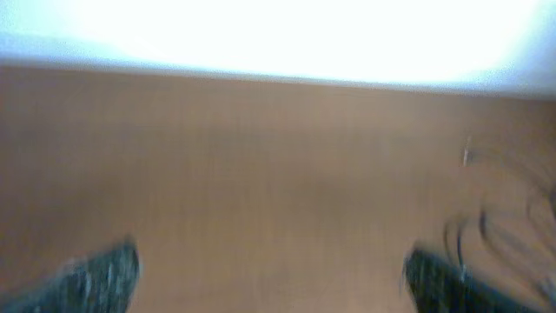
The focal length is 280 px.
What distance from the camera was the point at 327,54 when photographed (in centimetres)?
55.1

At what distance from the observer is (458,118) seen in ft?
1.83

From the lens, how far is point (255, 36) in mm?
496

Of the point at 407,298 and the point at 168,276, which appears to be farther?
the point at 407,298

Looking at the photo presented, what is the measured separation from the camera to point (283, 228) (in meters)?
0.34

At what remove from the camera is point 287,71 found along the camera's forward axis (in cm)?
54.4

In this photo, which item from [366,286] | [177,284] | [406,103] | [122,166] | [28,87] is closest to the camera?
[177,284]

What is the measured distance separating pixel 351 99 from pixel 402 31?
171 mm

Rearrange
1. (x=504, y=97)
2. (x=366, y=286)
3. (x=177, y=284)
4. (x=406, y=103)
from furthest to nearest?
(x=504, y=97), (x=406, y=103), (x=366, y=286), (x=177, y=284)

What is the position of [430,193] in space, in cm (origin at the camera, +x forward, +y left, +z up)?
(41.6, -22.5, -5.4)

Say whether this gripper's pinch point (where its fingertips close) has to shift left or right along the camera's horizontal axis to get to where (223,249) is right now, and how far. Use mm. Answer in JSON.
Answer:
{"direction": "left", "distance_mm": 59}

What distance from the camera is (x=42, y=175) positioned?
12.48 inches

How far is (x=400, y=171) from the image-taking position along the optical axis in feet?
1.42

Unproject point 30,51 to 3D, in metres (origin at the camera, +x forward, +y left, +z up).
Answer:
(0.440, 0.391, 0.166)

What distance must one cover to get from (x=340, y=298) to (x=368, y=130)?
281mm

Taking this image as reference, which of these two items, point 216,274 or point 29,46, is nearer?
point 216,274

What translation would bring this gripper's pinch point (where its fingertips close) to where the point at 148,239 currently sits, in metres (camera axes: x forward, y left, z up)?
(0.201, 0.136, -0.053)

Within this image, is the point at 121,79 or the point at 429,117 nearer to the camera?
the point at 121,79

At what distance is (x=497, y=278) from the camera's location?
1.144ft

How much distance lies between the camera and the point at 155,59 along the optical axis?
49.0cm

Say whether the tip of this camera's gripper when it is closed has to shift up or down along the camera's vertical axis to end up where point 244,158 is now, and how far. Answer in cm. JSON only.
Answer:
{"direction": "up", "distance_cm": 3.2}

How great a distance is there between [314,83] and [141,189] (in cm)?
35.7

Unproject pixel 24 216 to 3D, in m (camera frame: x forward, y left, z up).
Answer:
(0.286, 0.261, -0.061)

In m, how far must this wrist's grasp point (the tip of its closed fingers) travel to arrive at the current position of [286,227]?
0.25

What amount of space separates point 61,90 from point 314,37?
1.367 feet

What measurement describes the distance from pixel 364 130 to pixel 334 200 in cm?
16.1

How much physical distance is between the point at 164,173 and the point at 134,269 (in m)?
0.28
